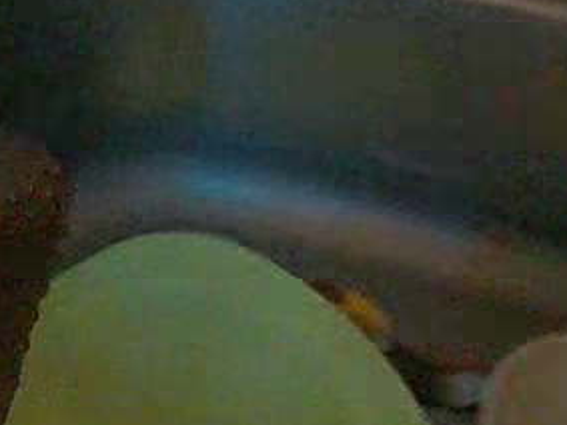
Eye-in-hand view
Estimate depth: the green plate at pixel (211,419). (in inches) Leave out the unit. 15.1
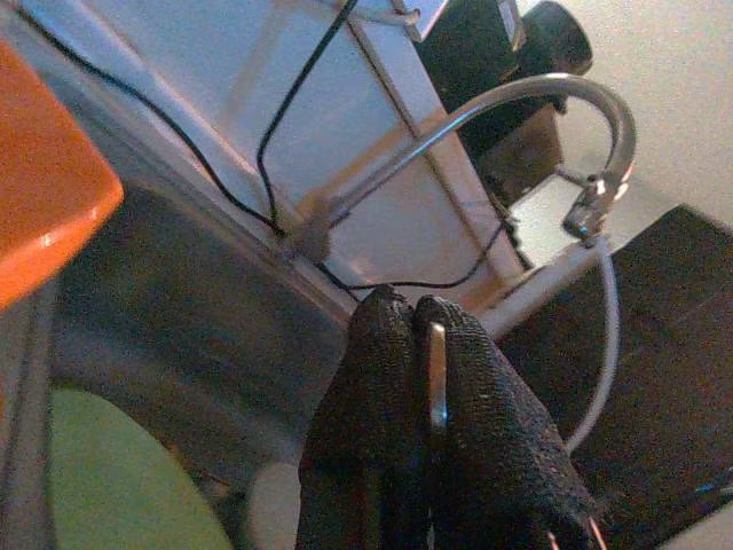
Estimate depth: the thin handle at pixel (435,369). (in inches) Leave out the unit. 2.7
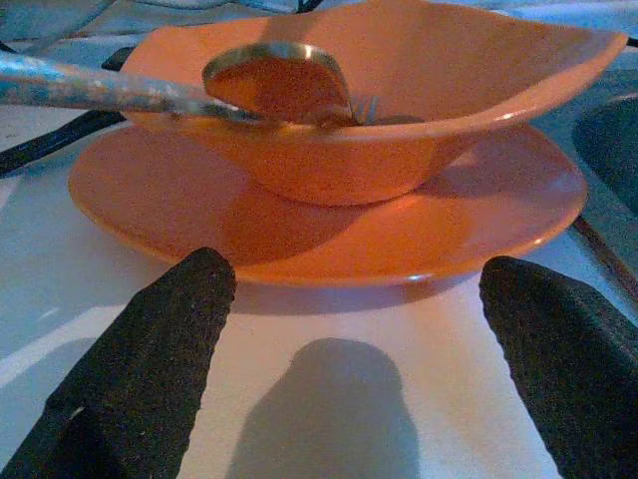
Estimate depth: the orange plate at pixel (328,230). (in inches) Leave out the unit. 6.4
